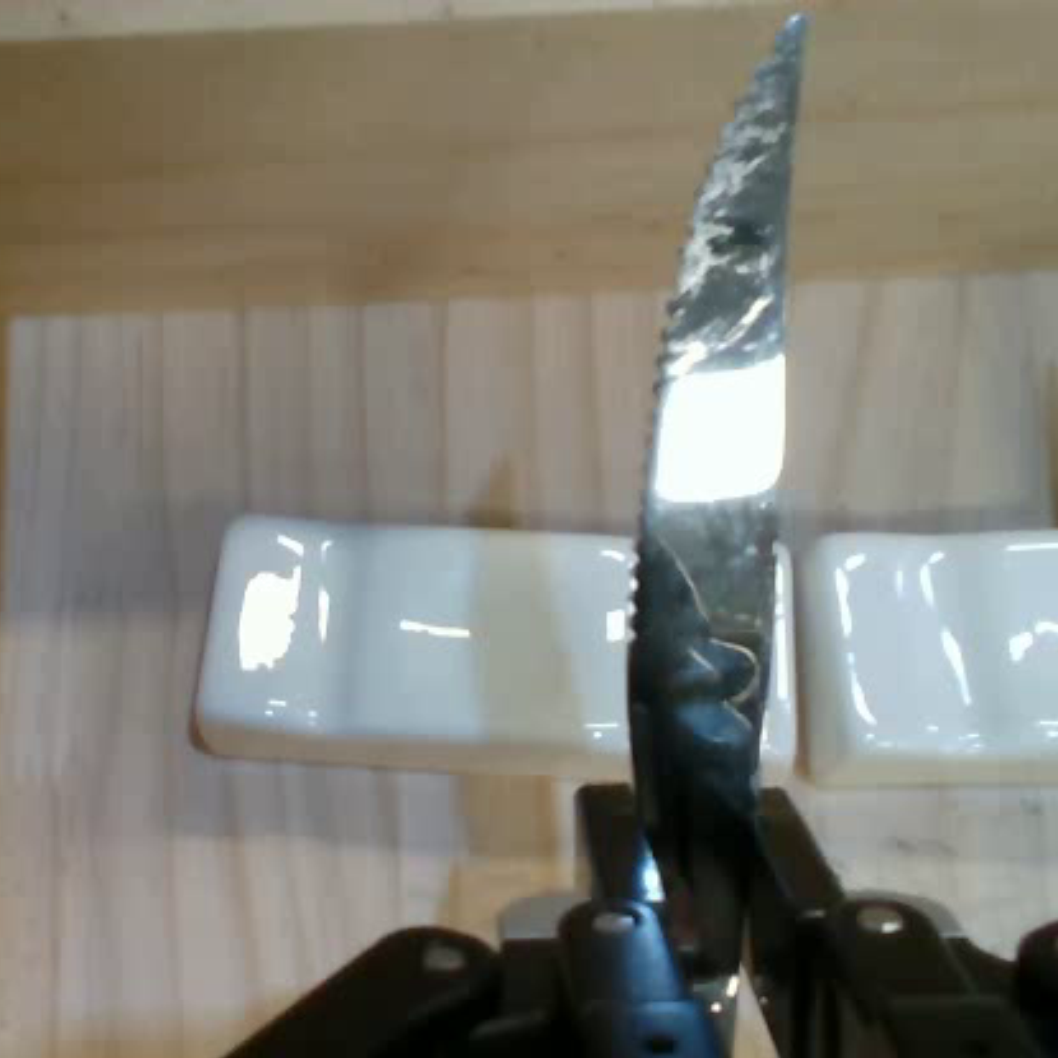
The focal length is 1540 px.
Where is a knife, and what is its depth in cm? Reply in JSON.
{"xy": [704, 567], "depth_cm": 16.1}
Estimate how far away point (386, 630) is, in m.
0.27
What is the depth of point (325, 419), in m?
0.30
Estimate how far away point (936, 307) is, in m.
0.30
